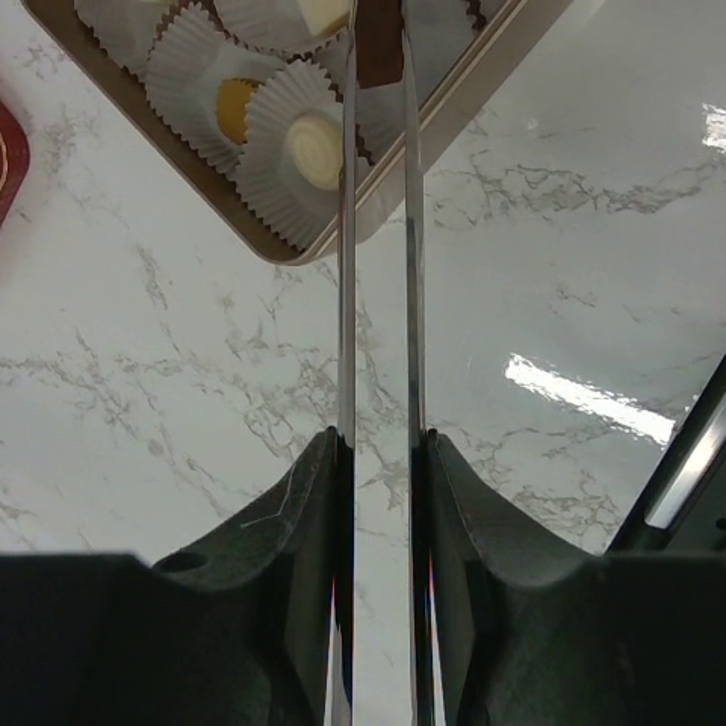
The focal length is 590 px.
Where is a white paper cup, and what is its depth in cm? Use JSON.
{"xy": [297, 210], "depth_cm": 27.9}
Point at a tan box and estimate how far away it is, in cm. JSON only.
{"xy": [522, 21], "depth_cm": 19.9}
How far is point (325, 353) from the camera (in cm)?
32.4
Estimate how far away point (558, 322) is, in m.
0.268
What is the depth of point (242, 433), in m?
0.370
